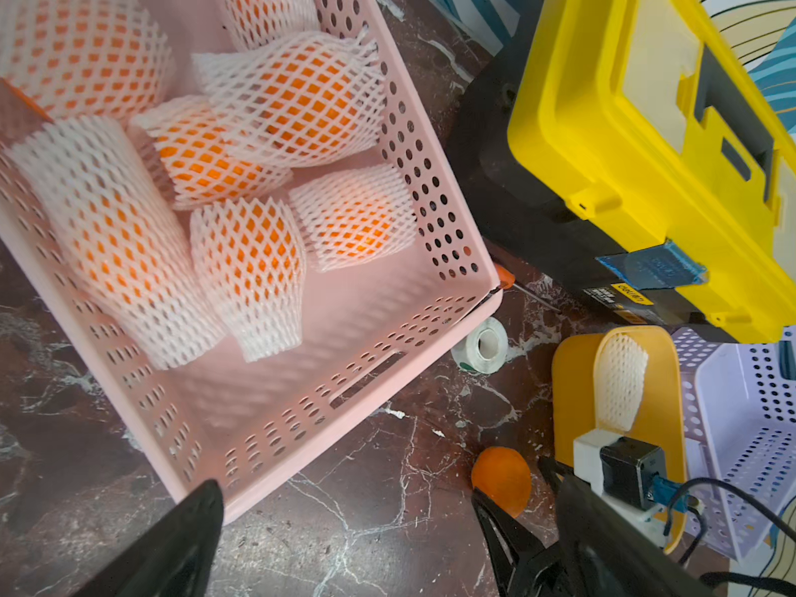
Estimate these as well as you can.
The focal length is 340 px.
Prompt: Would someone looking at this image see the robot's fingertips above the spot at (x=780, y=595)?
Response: Yes.

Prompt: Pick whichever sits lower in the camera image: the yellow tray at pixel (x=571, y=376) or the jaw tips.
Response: The jaw tips are lower in the camera image.

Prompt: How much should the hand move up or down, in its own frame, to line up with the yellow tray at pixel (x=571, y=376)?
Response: Move 15.4 centimeters down.

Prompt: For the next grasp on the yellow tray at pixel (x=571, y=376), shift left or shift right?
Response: My answer: right.

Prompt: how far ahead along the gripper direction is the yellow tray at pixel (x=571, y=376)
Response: About 24.0 centimeters.

